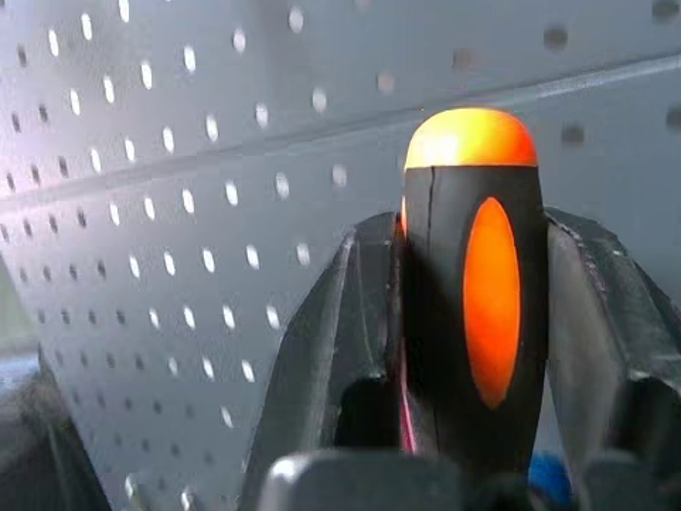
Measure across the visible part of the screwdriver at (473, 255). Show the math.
Physical span ≈ 5.7 cm
Opposite edges: (472, 473), (475, 109)
Apparent span = sqrt((475 - 472)^2 + (473 - 109)^2) = 364 px
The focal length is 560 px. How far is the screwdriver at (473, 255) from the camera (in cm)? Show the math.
Distance from the camera = focal length * physical span / apparent span = 560 * 5.7 / 364 = 8.8 cm
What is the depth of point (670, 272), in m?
0.139
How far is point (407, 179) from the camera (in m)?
0.092
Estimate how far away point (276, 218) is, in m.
0.187
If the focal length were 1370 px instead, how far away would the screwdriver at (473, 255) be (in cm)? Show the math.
Distance from the camera = focal length * physical span / apparent span = 1370 * 5.7 / 364 = 21.5 cm
